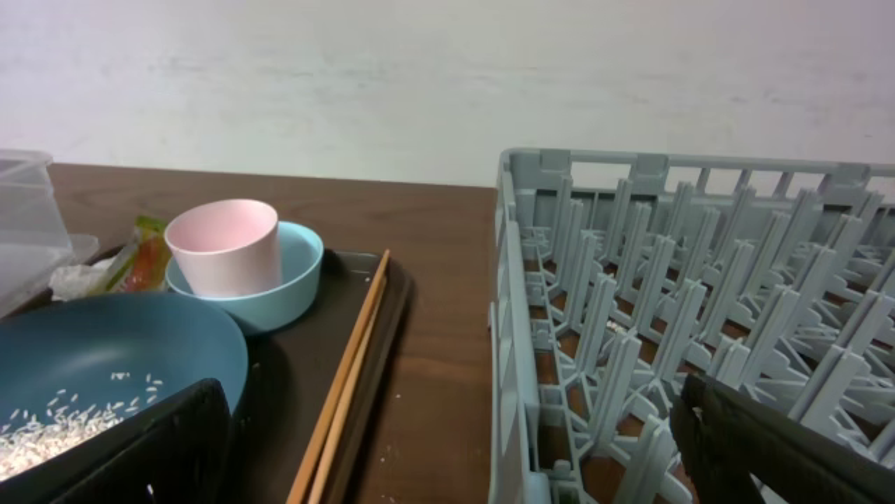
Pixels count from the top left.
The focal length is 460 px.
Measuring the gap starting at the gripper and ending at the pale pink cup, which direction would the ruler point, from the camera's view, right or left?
Left.

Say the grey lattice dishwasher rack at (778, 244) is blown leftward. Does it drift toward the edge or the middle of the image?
The middle.

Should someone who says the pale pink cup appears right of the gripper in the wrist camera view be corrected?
Yes.

